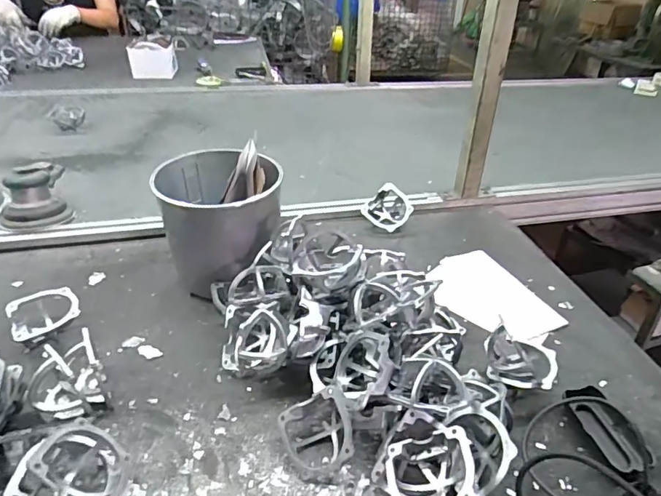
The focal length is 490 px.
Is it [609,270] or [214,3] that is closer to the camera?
[609,270]

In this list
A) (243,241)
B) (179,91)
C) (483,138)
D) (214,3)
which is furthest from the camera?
(214,3)

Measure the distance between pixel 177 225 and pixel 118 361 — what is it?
0.640 feet

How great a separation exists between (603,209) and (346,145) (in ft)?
2.27

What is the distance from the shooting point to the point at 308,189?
3.609 ft

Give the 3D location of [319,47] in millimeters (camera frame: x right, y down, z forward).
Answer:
(-54, -1059, 2592)

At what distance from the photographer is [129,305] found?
75.8 cm

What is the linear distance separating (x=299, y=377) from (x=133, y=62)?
1.47m

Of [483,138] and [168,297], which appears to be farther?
[483,138]

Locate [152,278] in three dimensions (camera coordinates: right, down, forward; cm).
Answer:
(-28.7, 4.9, 81.7)

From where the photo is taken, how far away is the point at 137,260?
2.800ft

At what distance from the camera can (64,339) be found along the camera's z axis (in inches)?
27.16

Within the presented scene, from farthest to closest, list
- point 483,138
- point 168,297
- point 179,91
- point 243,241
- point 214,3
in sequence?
point 214,3
point 179,91
point 483,138
point 168,297
point 243,241

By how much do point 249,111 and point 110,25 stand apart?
126.0 centimetres

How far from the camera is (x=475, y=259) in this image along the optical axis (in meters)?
0.85

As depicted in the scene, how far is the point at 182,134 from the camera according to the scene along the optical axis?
135.9 centimetres

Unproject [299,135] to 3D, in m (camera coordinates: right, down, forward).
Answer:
(-0.086, -0.315, 1.378)

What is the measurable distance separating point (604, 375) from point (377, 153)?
0.80m

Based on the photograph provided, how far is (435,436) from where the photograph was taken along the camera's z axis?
502mm

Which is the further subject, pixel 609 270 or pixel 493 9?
pixel 609 270

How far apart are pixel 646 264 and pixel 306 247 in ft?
3.80

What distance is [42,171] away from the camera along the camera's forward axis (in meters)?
0.93

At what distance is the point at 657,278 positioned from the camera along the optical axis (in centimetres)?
128.9
